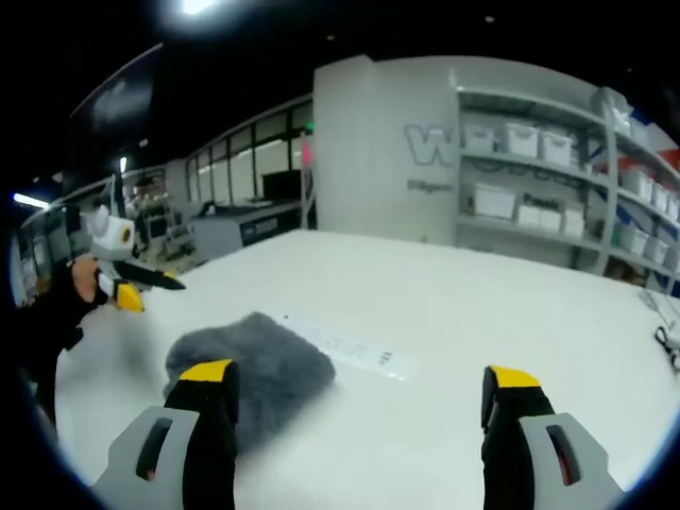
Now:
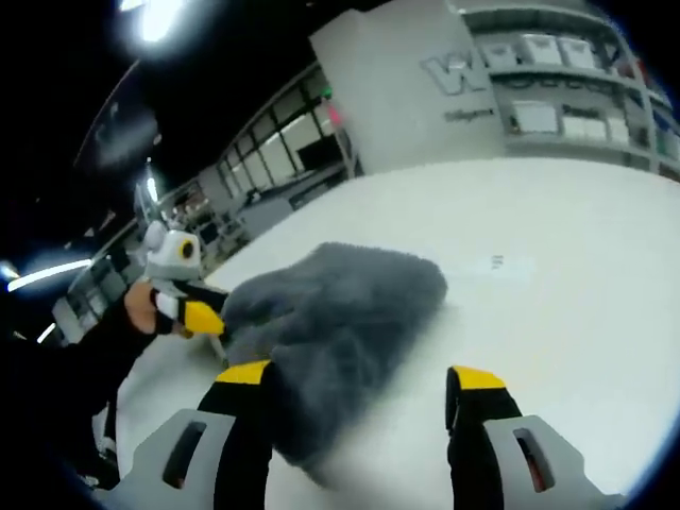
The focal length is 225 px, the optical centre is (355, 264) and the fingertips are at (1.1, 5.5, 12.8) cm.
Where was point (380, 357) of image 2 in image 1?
[280, 415]
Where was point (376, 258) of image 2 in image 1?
[288, 341]
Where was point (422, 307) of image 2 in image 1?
[311, 387]
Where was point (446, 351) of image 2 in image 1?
[326, 420]
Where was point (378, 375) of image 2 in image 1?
[276, 424]
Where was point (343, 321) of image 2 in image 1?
[257, 385]
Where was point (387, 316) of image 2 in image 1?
[287, 388]
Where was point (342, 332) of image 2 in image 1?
[256, 392]
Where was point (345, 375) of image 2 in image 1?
[256, 419]
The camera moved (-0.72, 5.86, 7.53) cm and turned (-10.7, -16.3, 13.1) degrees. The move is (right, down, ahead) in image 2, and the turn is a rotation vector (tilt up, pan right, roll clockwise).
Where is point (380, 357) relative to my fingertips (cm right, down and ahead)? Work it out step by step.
Match in image 1: (280, 415)
Lens distortion: too large to triangulate
Depth: about 14.1 cm
Right of the camera: about 1.7 cm
Down from the camera: about 6.2 cm
From the fingertips = (right, down, depth) - fingertips = (1.7, 6.2, 14.1) - (1.1, 5.5, 12.8) = (0.6, 0.7, 1.3) cm
Is that point where the fingertips would close? maybe
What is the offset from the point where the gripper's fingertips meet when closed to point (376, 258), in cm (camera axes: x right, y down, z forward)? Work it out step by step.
Match in image 1: (288, 341)
Lens distortion: too large to triangulate
Depth: about 20.0 cm
Right of the camera = (x - centre x) * depth / focal length = (376 - 355) * 20.0 / 225 = 1.9 cm
Down from the camera = (y - centre y) * depth / focal length = (258 - 264) * 20.0 / 225 = -0.5 cm
From the fingertips = (right, down, depth) - fingertips = (1.9, -0.5, 20.0) - (1.1, 5.5, 12.8) = (0.8, -6.0, 7.2) cm
Is that point where the fingertips would close? no
